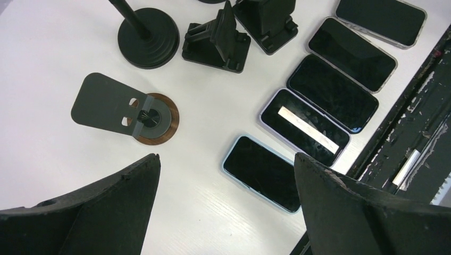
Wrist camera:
depth to the black phone stand located at 264,17 (mm)	337
line length the black phone stand located at 264,17 to the dark phone located at 323,86 (mm)	155
width (the dark phone located at 323,86) (mm)	73
the dark phone located at 323,86 real-world length (mm)	150
depth of the dark phone located at 323,86 (mm)	394
